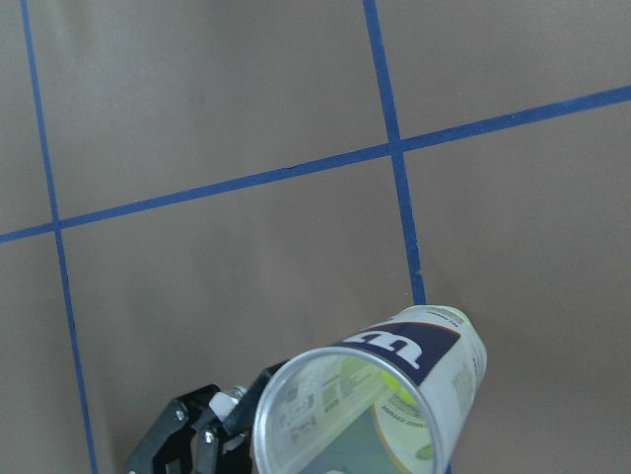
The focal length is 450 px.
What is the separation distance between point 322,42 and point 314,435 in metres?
0.313

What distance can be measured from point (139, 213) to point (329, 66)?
248 mm

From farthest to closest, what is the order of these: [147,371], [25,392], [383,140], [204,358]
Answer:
1. [25,392]
2. [147,371]
3. [204,358]
4. [383,140]

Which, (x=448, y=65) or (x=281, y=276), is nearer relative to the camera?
(x=448, y=65)

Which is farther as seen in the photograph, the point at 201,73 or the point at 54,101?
the point at 54,101

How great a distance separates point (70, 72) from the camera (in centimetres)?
50.4

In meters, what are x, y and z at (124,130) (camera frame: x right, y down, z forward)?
(-0.201, -0.110, 0.479)

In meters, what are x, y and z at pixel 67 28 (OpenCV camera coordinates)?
(-0.275, -0.230, 0.502)

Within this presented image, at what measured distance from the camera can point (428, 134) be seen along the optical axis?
0.361 meters

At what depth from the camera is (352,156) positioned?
15.19 inches

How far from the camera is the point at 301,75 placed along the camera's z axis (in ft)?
1.311

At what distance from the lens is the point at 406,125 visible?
36.7 cm

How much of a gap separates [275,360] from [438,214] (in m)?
0.201

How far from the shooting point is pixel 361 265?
0.388 metres

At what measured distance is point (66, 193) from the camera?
20.34 inches

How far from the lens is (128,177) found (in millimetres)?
481

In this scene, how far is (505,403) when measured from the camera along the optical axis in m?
0.349

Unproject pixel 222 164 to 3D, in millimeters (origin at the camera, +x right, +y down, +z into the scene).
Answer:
(-89, -68, 436)

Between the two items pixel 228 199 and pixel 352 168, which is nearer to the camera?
pixel 352 168

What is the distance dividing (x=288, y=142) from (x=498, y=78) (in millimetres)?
178

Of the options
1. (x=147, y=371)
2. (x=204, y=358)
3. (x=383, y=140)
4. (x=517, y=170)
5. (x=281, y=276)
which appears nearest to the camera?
(x=517, y=170)

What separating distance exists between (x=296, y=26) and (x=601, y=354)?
0.355 m

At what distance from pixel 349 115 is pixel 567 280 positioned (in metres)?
0.212
